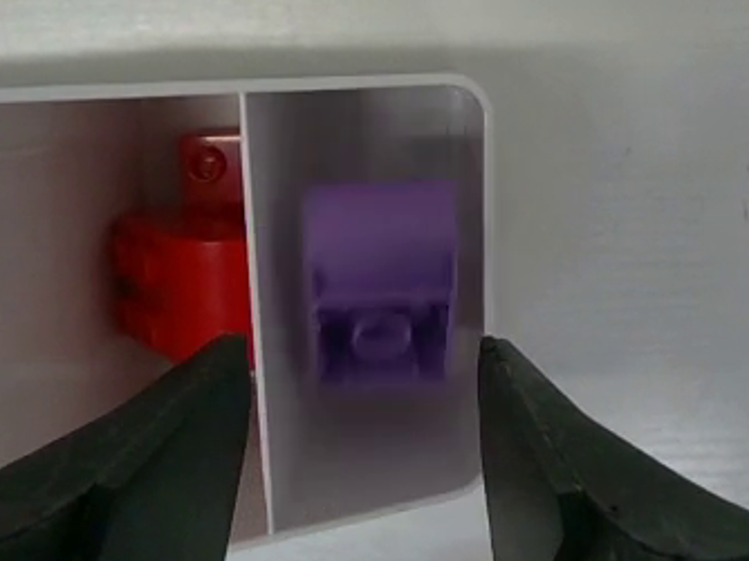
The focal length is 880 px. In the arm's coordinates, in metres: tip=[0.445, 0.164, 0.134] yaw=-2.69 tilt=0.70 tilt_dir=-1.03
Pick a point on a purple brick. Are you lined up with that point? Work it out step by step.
Purple brick: at (382, 241)
Going straight down, the gripper lands at: (386, 293)
Offset right in the image ≈ -0.001 m
Offset up in the image ≈ 0.012 m
Image right, in the arm's axes = (cos(yaw), sin(yaw)) = (cos(-2.69), sin(-2.69)) = (-0.900, -0.436)
Image up, in the arm's axes = (-sin(yaw), cos(yaw)) = (0.436, -0.900)
Move = offset right × image right + offset up × image up = -0.001 × (-0.900, -0.436) + 0.012 × (0.436, -0.900) = (0.006, -0.010) m
New position = tip + move = (0.445, 0.164) + (0.006, -0.010) = (0.451, 0.154) m
Distance to move = √(0.006² + (-0.010)²) = 0.012 m
Lined up (within 0.02 m)? 0.012 < 0.02, so yes
